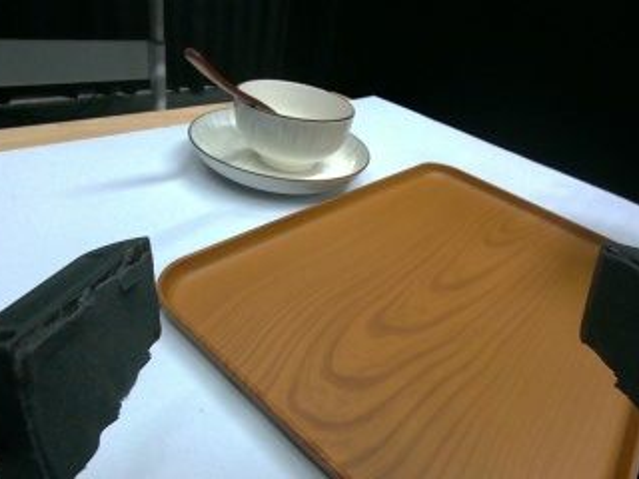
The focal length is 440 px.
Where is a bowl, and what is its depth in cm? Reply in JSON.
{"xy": [296, 134], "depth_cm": 37.8}
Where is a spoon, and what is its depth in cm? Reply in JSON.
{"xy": [242, 94], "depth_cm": 37.6}
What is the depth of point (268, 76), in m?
2.796
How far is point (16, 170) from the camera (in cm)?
35.6
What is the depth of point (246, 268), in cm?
30.2
